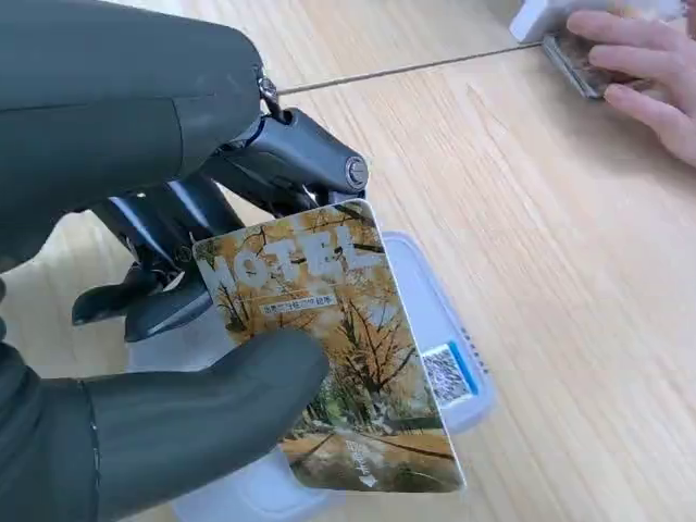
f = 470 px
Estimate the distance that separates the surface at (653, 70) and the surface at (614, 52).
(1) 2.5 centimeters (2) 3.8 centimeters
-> 1
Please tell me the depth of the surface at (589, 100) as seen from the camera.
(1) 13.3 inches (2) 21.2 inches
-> 1
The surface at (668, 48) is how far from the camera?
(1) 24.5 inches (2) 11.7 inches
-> 2
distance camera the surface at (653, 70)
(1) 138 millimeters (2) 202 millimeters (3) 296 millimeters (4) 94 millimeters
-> 3
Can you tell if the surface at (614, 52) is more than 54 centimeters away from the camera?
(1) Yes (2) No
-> 2
